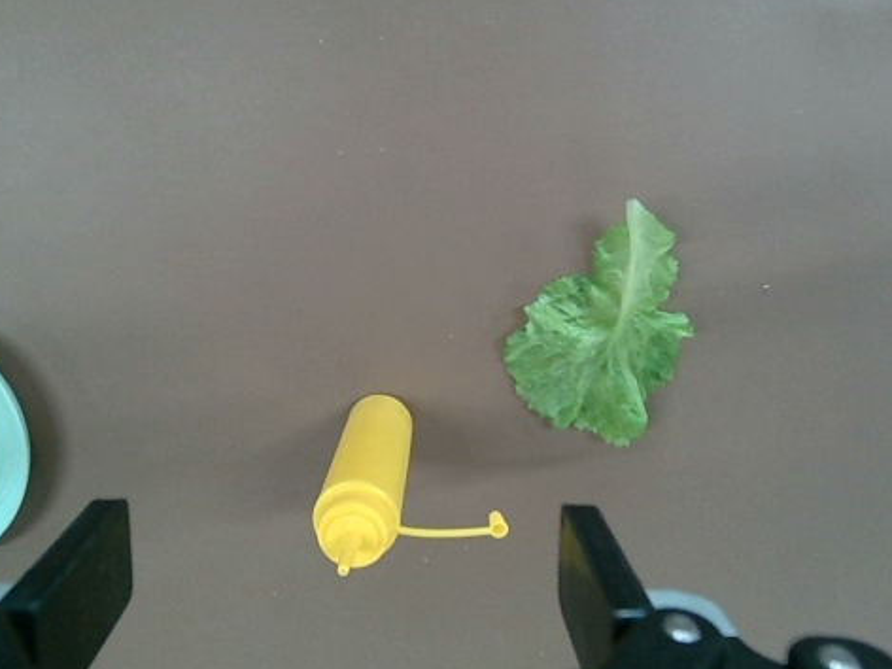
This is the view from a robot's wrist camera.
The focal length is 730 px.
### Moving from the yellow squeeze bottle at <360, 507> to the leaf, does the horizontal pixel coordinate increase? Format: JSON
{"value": "yes"}

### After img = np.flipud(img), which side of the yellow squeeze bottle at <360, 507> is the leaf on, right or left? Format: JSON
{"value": "right"}

